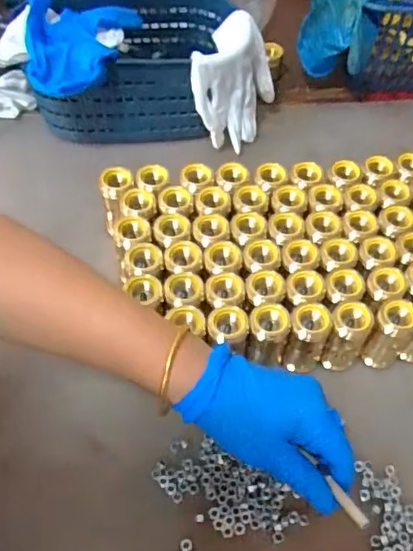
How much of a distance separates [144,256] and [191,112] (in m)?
0.208

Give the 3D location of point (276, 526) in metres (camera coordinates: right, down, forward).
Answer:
(0.050, 0.181, 0.351)

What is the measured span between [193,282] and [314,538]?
0.213m

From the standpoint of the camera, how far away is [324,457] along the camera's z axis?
0.320 metres

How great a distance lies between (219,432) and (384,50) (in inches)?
19.08

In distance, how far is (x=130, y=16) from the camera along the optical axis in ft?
1.985

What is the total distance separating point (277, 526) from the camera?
13.82 inches

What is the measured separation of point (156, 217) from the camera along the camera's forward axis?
0.467 metres

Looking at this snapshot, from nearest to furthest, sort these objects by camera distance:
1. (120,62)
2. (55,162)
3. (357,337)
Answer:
(357,337), (120,62), (55,162)

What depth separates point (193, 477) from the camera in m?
0.374

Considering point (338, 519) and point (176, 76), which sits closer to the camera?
point (338, 519)

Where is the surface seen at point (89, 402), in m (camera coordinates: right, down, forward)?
(-0.092, 0.100, 0.403)

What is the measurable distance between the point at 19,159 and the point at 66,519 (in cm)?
39.6

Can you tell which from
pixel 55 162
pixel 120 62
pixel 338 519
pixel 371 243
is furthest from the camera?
pixel 55 162

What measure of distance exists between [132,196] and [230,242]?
3.98 inches

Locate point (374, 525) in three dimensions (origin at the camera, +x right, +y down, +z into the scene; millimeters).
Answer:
(122, 181, 352)

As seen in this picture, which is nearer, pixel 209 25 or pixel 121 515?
pixel 121 515

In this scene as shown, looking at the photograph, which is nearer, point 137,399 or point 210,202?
point 137,399

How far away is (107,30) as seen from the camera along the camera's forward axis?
56.5 cm

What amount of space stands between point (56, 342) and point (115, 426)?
10.0 centimetres

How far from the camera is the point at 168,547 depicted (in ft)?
1.136

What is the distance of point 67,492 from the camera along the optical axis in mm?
370

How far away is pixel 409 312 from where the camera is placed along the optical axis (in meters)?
0.401
